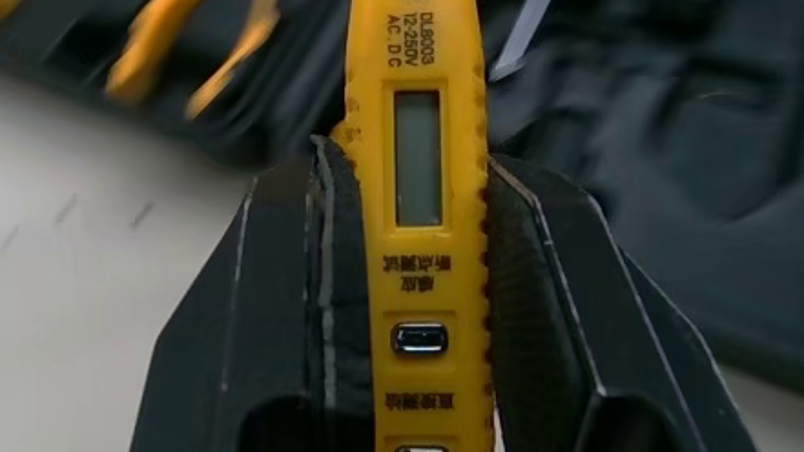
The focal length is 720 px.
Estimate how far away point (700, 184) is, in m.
0.219
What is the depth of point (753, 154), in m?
0.221
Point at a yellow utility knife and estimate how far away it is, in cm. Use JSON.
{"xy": [411, 135], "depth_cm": 8.7}
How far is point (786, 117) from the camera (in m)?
0.223
